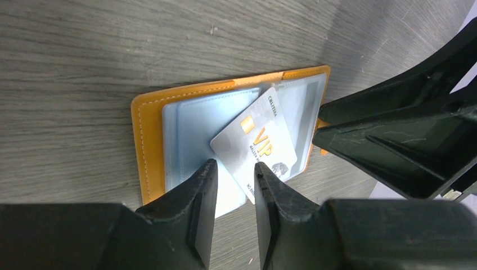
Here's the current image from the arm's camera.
Which direction word would guide someone correctly about where the white credit card at x=253, y=140 is relative to the wallet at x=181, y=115, right or left?
Options: left | right

right

To crop this photo so the white credit card at x=253, y=140 is cut out but the wallet stays in, which side should be trimmed: left or right?
Options: left | right

right

